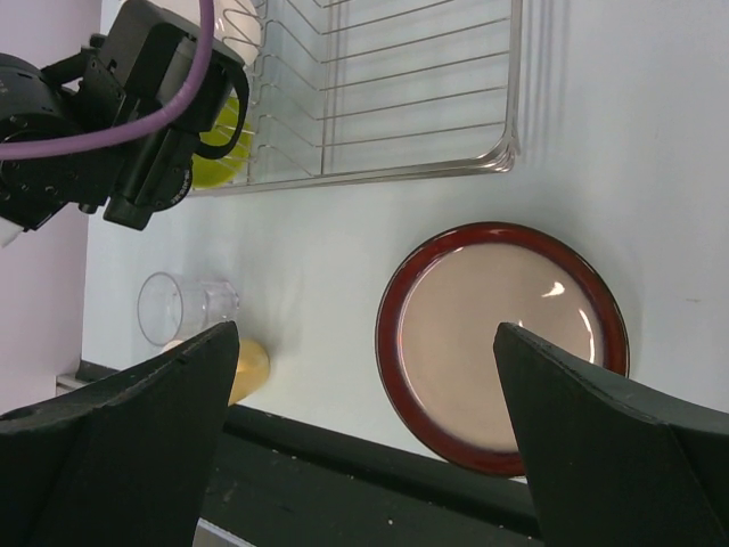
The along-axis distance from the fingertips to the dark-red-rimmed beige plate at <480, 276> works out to 6.1 inches.
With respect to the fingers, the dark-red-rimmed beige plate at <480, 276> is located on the right.
